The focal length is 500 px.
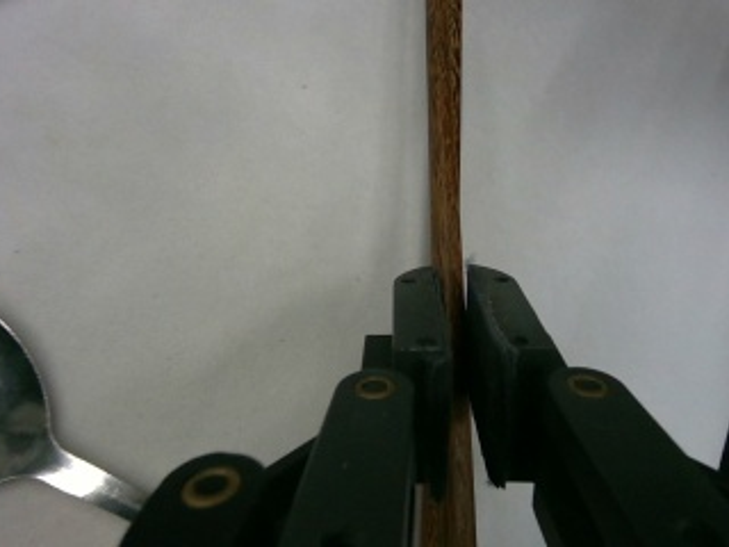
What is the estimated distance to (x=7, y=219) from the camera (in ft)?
0.37

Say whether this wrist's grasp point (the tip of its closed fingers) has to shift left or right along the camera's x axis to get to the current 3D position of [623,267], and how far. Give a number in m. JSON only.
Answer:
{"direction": "right", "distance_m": 0.058}

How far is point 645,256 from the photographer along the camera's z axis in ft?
0.48

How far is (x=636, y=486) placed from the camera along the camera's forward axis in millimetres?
47

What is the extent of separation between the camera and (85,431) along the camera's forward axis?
0.340 feet

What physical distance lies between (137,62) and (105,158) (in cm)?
2.7

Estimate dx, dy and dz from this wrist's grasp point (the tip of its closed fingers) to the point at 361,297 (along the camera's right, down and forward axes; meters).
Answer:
(-0.021, -0.002, 0.011)

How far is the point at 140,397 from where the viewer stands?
0.11 metres

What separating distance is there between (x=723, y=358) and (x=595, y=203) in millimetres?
61

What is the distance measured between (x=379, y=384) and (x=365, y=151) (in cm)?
8.0

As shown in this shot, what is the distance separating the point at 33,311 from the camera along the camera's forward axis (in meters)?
0.11

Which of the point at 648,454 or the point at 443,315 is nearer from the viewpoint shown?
the point at 648,454

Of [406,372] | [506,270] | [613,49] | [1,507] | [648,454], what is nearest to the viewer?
[648,454]

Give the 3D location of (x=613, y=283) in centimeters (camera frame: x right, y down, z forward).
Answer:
(7.4, 0.3, 14.0)

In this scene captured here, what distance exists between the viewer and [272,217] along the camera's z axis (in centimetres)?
12.4

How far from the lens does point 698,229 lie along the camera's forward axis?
0.502 feet

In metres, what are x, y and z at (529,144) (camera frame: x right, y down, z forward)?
(0.051, -0.039, 0.147)

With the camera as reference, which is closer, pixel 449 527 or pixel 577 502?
pixel 577 502

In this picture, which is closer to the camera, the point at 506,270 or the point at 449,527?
the point at 449,527

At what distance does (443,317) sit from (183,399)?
60 mm

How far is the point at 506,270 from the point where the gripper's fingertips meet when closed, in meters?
0.03

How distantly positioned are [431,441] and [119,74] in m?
0.11

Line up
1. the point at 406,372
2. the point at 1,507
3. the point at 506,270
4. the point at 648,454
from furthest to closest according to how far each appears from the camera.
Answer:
the point at 506,270 > the point at 1,507 > the point at 406,372 > the point at 648,454

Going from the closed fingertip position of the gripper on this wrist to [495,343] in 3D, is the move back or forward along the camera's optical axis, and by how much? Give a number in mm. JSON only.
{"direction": "back", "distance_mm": 35}

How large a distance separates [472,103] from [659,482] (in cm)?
12.3

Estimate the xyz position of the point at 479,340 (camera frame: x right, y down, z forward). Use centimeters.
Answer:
(2.0, 1.2, 8.5)

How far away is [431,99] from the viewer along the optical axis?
0.465ft
